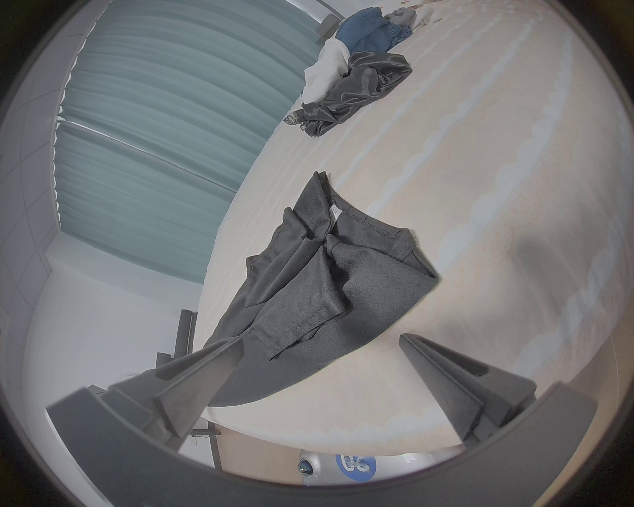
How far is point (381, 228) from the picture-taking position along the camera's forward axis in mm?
132

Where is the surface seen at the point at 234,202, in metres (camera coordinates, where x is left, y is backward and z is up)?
(0.570, -1.101, 0.361)

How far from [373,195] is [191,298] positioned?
2768 mm

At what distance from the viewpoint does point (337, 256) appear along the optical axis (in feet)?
0.472

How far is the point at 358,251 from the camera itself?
0.432 ft

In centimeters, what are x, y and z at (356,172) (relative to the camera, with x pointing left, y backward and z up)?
(-4.6, -18.3, 9.4)

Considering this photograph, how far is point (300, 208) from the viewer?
22.9 cm

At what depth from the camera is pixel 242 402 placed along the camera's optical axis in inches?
7.95

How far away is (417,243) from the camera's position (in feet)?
0.349

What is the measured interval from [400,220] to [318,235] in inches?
3.37

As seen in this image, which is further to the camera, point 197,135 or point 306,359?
point 197,135

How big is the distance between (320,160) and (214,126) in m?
1.507

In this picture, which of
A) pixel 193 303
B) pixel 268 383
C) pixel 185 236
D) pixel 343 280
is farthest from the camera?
pixel 193 303

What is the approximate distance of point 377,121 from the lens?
0.182 m

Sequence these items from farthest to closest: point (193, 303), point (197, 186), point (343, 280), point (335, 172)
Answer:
point (193, 303)
point (197, 186)
point (335, 172)
point (343, 280)

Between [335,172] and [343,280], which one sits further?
[335,172]

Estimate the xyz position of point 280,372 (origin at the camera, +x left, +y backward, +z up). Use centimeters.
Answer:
(3.8, -15.9, -12.7)

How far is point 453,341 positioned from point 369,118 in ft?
0.883

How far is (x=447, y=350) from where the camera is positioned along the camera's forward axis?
2.30 inches

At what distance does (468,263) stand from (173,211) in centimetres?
217.5

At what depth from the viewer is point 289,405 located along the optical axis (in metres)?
0.141

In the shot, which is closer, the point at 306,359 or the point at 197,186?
the point at 306,359

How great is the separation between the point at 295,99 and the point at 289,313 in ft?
5.460
